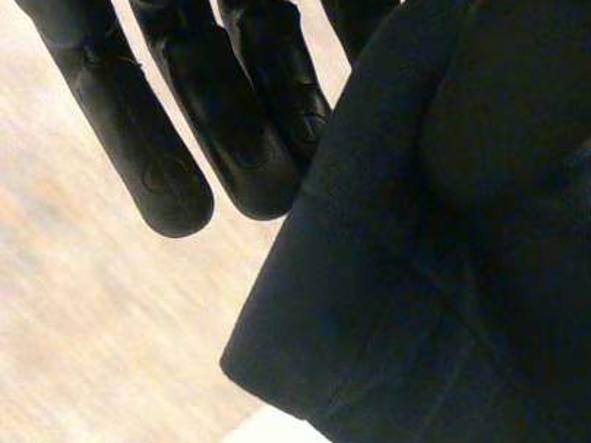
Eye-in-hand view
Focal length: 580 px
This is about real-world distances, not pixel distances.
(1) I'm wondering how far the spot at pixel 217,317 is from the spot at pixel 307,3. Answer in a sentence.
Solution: The distance from the spot at pixel 307,3 to the spot at pixel 217,317 is 44.4 cm.
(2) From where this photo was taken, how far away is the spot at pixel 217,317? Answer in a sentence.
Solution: The spot at pixel 217,317 appears at a camera distance of 78.9 cm.
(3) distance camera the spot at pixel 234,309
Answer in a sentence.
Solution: The spot at pixel 234,309 has a depth from the camera of 79.4 cm.
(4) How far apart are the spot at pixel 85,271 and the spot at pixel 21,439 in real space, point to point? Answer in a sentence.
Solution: The straight-line distance between the spot at pixel 85,271 and the spot at pixel 21,439 is 23.1 cm.
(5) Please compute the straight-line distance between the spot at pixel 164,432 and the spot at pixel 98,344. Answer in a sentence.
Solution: A string stretched from the spot at pixel 164,432 to the spot at pixel 98,344 would measure 15.2 cm.
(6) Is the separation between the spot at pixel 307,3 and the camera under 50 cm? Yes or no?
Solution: no
